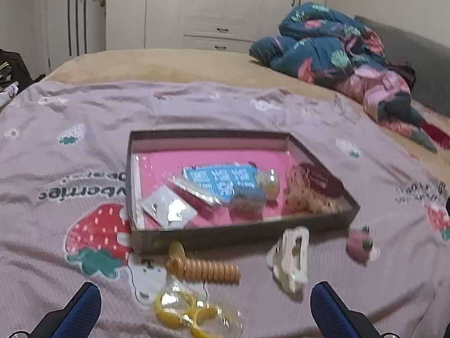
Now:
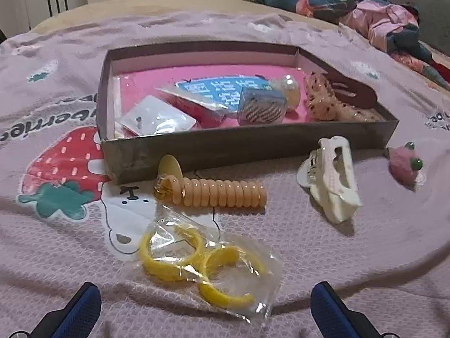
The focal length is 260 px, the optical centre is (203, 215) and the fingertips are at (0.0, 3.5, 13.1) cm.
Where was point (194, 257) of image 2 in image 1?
[189, 311]
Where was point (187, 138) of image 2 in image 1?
[189, 231]
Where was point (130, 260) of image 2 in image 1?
[148, 309]
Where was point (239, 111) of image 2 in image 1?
[230, 202]
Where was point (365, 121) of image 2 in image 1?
[328, 212]
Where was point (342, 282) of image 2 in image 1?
[287, 333]
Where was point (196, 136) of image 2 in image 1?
[196, 230]
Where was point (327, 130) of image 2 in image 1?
[295, 221]
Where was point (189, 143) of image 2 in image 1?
[191, 233]
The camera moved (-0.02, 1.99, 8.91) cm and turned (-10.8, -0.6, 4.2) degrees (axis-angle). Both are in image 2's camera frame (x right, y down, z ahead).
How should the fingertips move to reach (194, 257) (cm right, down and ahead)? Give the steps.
Same point in image 1: (189, 311)
Lens distortion: small
With the camera's turn undone = (189, 311) rotated by (10.8, 0.6, -4.2) degrees = (197, 259)
Parallax in x = 197 - 194 = 3 px, too small to triangulate
Depth by eye ~ 13.8 cm
Right of the camera = (x - centre x) * depth / focal length = (194 - 203) * 13.8 / 260 = -0.5 cm
Down from the camera = (y - centre y) * depth / focal length = (257 - 215) * 13.8 / 260 = 2.2 cm
Offset = (right, down, depth) - fingertips = (-0.5, 2.2, 13.8) - (0.0, 3.5, 13.1) = (-0.5, -1.3, 0.7) cm
If I closed now, would that point be between the fingertips? maybe
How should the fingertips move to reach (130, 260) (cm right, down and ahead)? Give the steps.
Same point in image 1: (148, 309)
Lens distortion: small
With the camera's turn undone = (148, 309) rotated by (10.8, 0.6, -4.2) degrees = (158, 260)
Parallax in x = 158 - 130 = 28 px
Pixels from centre = 158 - 203 = -45 px
Depth = (focal length * move right - pixels from centre * move ahead) / parallax = (260 * (-0.02) - (-45) * 8.91) / 28 = (-5.2 - (-400.95)) / 28 = 395.75 / 28 = 14.1 cm
Right of the camera ~ -4.2 cm
Down from the camera ~ 2.6 cm
Offset = (right, down, depth) - fingertips = (-4.2, 2.6, 14.1) - (0.0, 3.5, 13.1) = (-4.2, -0.9, 1.0) cm
If I closed now, would that point be between the fingertips? maybe
